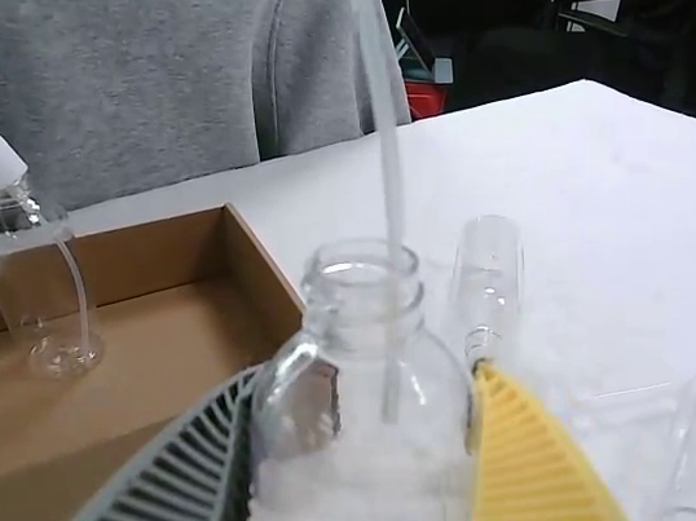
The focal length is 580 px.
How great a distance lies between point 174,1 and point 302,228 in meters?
0.219

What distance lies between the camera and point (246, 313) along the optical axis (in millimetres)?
429

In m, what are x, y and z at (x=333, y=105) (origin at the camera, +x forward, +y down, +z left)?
(0.625, -0.166, 0.016)

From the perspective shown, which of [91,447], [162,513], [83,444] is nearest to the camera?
[162,513]

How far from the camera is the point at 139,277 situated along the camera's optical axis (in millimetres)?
439

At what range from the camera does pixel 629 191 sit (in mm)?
548

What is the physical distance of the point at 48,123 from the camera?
50.2 centimetres

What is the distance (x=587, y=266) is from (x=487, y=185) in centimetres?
14.4

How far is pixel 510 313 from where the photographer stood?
40.1 cm

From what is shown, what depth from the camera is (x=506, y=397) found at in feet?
0.363

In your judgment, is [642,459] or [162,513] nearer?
[162,513]

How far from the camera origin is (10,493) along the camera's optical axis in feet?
0.838

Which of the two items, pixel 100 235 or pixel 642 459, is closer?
pixel 642 459

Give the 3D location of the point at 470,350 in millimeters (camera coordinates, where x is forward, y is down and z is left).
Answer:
(370, 57, -77)

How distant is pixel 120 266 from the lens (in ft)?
1.406

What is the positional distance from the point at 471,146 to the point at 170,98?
0.314 meters

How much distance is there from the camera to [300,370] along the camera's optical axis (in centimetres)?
11.0

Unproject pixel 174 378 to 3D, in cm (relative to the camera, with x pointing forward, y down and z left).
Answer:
(37.9, 7.7, 11.3)

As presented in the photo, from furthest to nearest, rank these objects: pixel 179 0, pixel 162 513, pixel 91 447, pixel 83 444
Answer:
pixel 179 0
pixel 83 444
pixel 91 447
pixel 162 513

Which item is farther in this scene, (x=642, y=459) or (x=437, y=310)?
(x=437, y=310)

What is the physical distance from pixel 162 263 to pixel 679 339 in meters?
0.362

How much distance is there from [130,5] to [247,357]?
1.021 feet

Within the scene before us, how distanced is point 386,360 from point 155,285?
37.6 centimetres
